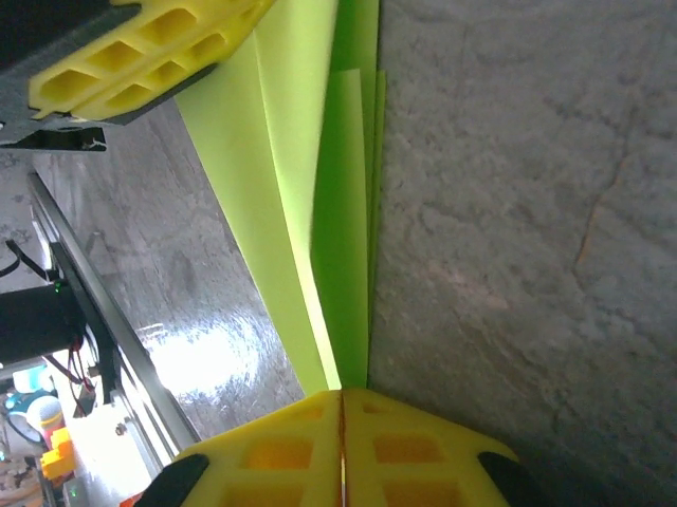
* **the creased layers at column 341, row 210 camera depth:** 8.7 cm
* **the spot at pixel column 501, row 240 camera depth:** 6.4 cm
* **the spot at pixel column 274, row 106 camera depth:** 9.5 cm
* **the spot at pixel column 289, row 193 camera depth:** 9.7 cm
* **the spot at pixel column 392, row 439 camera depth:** 7.1 cm
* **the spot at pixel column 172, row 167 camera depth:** 16.0 cm
